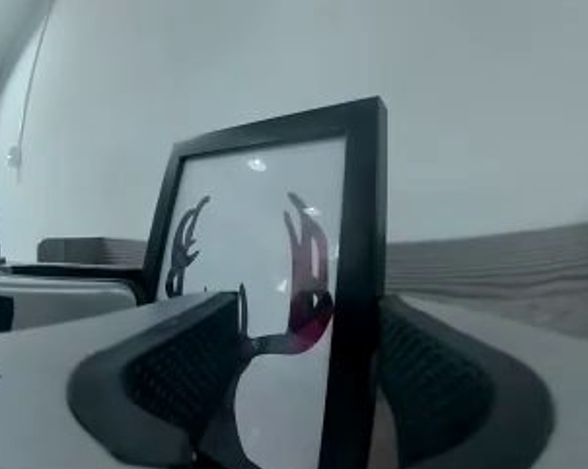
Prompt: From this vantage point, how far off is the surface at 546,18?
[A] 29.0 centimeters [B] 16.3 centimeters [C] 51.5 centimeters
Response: B

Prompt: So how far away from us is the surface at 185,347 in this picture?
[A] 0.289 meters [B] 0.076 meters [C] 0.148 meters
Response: B

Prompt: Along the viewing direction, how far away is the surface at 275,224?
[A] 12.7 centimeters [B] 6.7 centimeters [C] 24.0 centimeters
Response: A

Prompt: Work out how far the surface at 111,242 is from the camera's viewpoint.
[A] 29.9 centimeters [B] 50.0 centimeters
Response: B

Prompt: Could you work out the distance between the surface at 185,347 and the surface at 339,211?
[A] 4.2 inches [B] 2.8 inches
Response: B

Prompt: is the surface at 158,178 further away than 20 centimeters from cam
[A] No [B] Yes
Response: B

